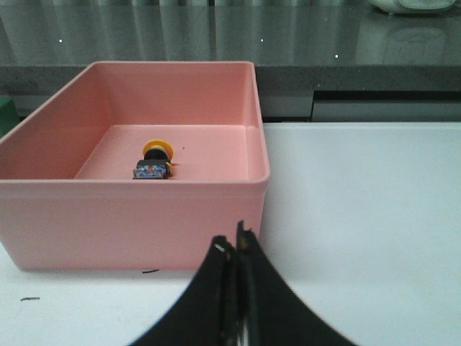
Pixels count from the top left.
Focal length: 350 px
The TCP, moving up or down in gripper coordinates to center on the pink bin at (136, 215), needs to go 6.7 cm down.
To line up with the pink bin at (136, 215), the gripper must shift left.
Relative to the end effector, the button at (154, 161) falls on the left.
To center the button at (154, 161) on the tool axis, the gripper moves 9.2 cm left and 7.3 cm down.
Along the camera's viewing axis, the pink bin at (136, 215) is 28.4 cm out.
